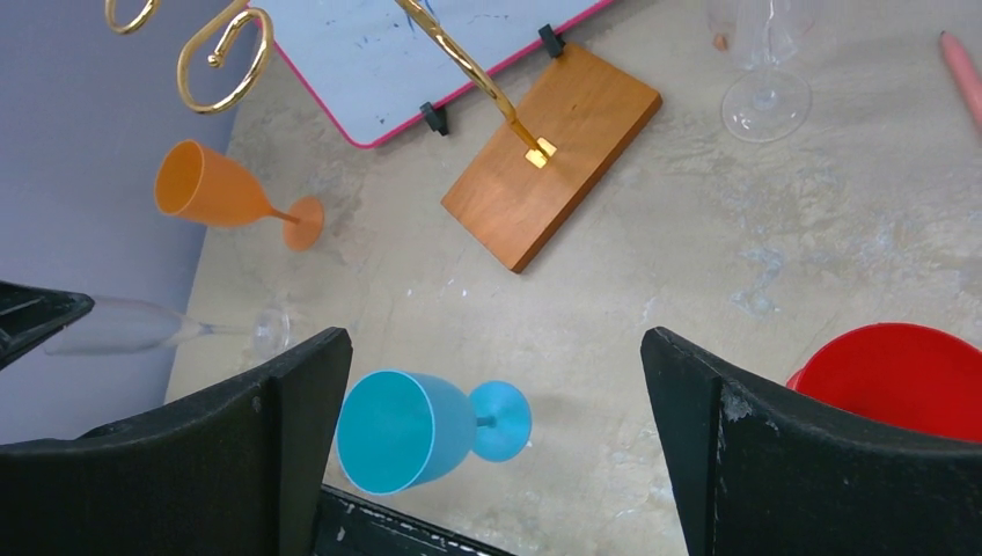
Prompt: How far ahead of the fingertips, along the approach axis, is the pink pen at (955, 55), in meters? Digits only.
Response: 0.280

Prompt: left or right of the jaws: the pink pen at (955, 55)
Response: right

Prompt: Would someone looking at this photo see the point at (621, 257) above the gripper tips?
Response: yes

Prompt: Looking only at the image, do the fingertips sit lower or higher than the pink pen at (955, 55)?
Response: lower

